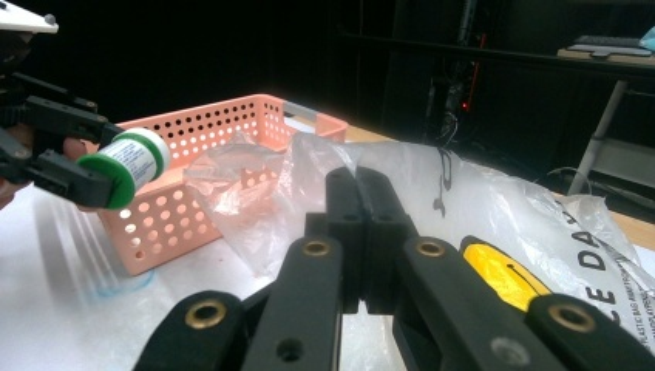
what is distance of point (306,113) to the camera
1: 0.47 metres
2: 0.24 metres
1

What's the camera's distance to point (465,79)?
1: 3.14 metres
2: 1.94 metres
2

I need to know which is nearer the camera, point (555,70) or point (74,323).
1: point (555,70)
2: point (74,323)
2

